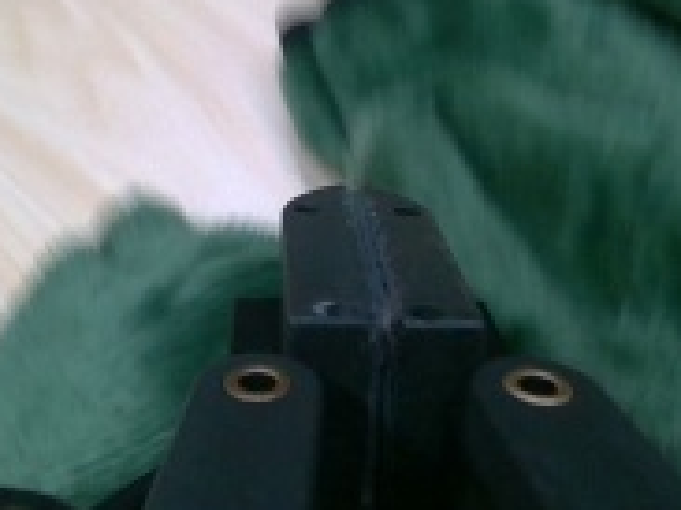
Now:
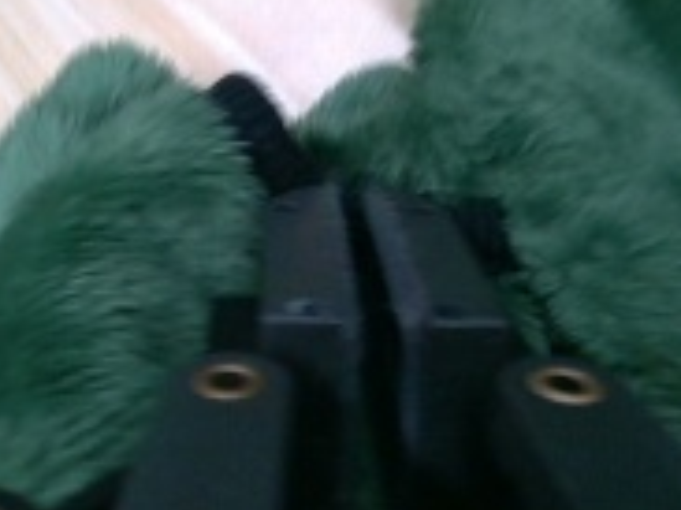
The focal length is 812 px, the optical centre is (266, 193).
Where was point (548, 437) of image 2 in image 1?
on the gripper
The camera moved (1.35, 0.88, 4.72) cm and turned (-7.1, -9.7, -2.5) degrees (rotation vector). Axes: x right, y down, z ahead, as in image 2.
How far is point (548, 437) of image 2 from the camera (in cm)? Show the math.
Same point in image 1: it moves with the camera, so can't triangulate
Depth ≈ 6.2 cm
